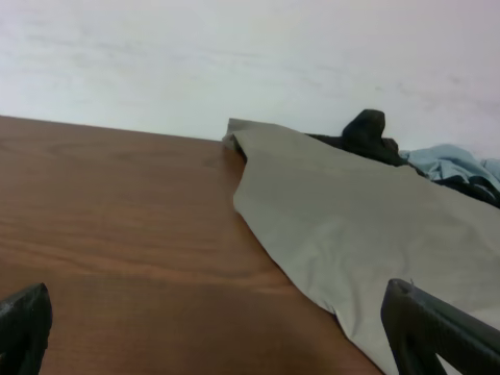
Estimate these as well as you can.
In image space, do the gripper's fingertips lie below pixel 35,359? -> No.
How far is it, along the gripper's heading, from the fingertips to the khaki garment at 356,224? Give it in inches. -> 9.8 inches.
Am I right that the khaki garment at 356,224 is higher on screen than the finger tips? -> Yes.
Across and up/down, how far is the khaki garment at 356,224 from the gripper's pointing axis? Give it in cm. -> 15.6 centimetres to the right / 12.2 centimetres down.
